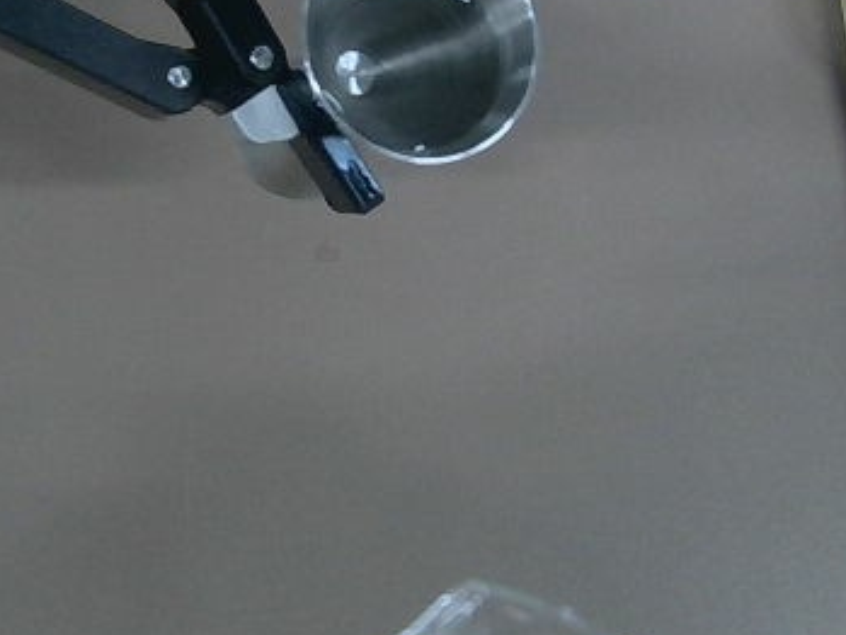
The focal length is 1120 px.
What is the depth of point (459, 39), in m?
0.238
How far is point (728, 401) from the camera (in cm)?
41.2
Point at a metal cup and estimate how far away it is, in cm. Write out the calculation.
Position in the image: (420, 20)
Opposite edges: (306, 38), (536, 38)
Apparent size = 536 - 306 = 230 px
True size ≈ 4.6 cm
Distance = focal length * true size / apparent size = 1120 * 4.6 / 230 = 22.4 cm
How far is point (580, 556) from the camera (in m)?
0.389
